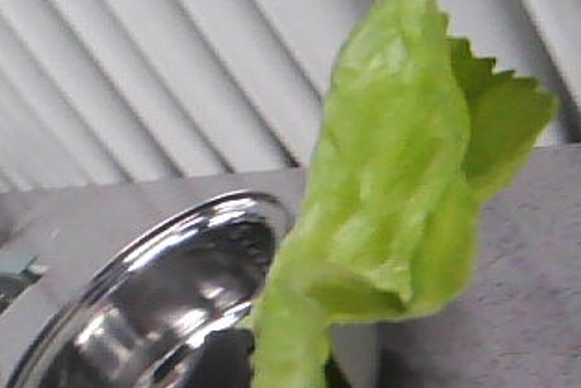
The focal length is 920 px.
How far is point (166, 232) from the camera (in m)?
0.706
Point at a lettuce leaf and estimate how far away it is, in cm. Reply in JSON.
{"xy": [427, 130], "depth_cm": 11.2}
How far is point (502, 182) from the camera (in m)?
0.118
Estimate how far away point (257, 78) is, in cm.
97.7
